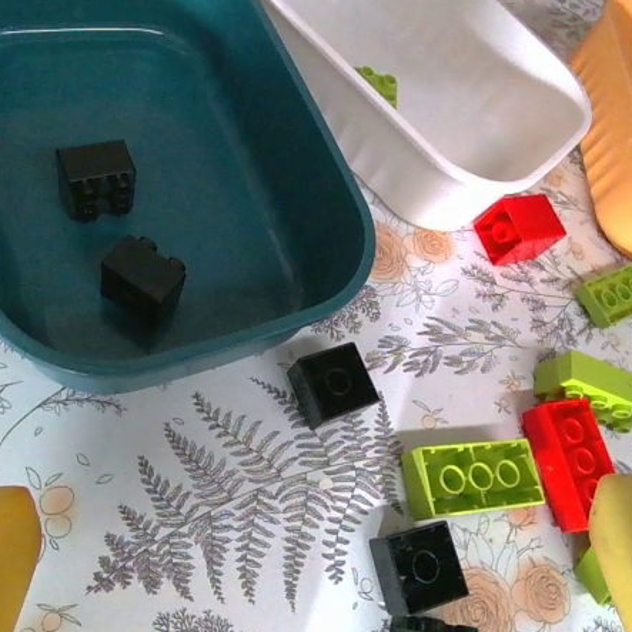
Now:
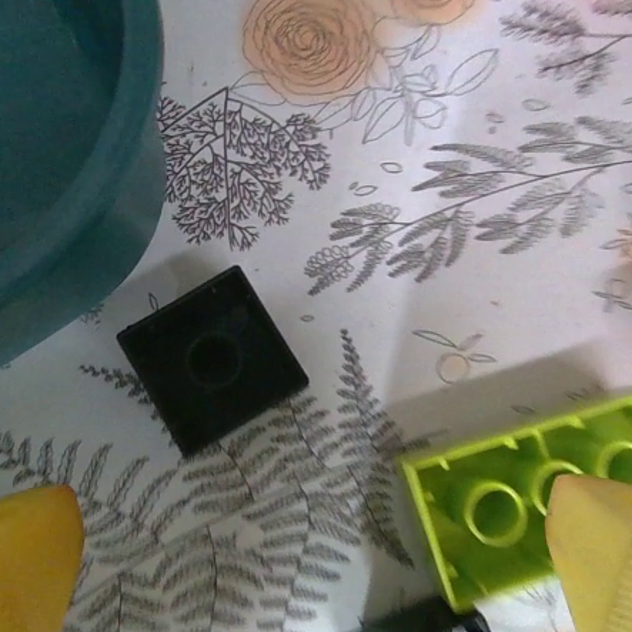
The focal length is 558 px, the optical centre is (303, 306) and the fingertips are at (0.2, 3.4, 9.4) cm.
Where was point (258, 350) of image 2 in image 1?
[358, 381]
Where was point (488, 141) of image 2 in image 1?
[451, 321]
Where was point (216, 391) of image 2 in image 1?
[338, 395]
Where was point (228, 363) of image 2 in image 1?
[344, 384]
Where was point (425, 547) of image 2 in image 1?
[419, 491]
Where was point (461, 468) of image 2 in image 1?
[436, 459]
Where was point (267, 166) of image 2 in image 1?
[351, 305]
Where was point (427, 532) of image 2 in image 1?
[423, 481]
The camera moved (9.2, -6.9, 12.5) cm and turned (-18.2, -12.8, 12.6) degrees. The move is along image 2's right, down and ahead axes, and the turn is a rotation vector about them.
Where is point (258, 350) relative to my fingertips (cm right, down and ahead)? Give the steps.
Match in image 1: (358, 381)
Lens distortion: small
Without the rotation = (358, 381) rotated by (18.2, 12.8, -12.6) degrees = (486, 173)
Shift in x = 486 - 258 = 228 px
Pixels from centre = 486 - 303 = 183 px
Depth = (focal length · move right - pixels from centre · move ahead) / shift = (558 · 9.2 - 183 · 12.5) / 228 = (5133.6 - 2287.5) / 228 = 2846.1 / 228 = 12.5 cm
Right of the camera = (x - centre x) · depth / focal length = (258 - 303) · 12.5 / 558 = -1.0 cm
Down from the camera = (y - centre y) · depth / focal length = (350 - 306) · 12.5 / 558 = 1.0 cm
From the fingertips = (right, down, depth) - fingertips = (-1.0, 1.0, 12.5) - (0.2, 3.4, 9.4) = (-1.2, -2.4, 3.1) cm
Would closing now pinch that exact spot? no
